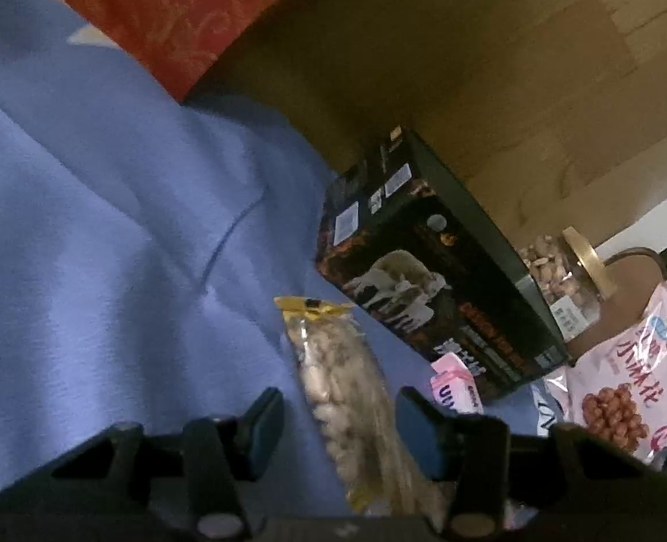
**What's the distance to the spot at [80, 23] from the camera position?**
About 19 cm.

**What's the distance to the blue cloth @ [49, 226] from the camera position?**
About 13 cm.

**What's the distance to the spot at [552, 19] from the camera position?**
About 29 cm.

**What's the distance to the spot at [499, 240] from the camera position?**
About 37 cm.

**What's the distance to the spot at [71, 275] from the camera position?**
About 13 cm.

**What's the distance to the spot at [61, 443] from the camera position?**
About 10 cm.

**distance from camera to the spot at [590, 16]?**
The camera is 28 cm from the spot at [590, 16].

